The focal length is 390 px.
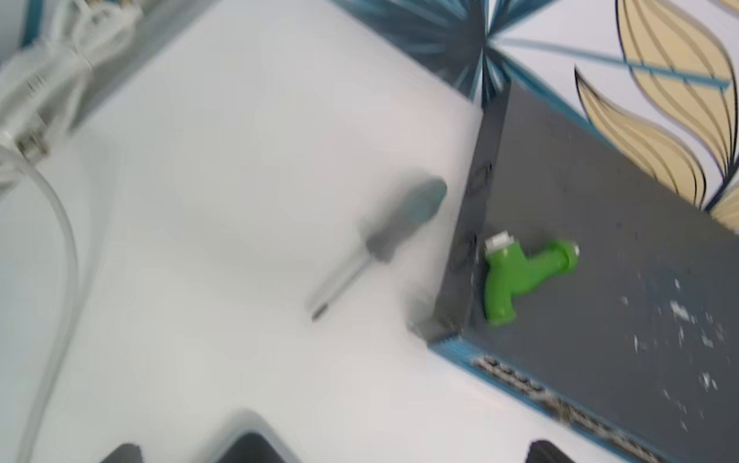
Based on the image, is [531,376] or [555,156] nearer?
[531,376]

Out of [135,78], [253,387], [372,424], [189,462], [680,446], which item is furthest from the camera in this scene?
[680,446]

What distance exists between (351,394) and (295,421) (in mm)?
44

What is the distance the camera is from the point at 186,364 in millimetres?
237

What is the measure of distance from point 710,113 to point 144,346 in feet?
1.769

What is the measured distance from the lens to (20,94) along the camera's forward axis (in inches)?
9.04

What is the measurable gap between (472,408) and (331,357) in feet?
0.394

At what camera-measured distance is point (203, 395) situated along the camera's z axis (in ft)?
0.772

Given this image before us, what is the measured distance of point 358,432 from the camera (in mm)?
269

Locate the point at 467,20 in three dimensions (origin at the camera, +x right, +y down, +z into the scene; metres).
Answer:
(0.100, -0.205, 0.422)

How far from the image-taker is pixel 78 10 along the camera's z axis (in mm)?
296

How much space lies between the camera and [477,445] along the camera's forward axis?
303 millimetres

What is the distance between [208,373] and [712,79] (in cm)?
49.8

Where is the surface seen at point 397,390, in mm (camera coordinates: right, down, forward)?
(19, 110, 292)

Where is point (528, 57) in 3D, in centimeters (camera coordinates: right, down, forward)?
(16.4, -17.0, 43.1)

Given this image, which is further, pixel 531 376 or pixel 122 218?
pixel 531 376

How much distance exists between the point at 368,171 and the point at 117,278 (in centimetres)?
21.8

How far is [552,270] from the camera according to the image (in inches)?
12.68

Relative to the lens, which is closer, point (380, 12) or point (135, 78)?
point (135, 78)

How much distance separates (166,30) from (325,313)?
274 millimetres

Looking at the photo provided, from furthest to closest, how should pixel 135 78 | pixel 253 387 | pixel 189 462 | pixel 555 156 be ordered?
1. pixel 555 156
2. pixel 135 78
3. pixel 253 387
4. pixel 189 462

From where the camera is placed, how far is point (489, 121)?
1.424 feet

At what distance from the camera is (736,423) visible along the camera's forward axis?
0.370 metres
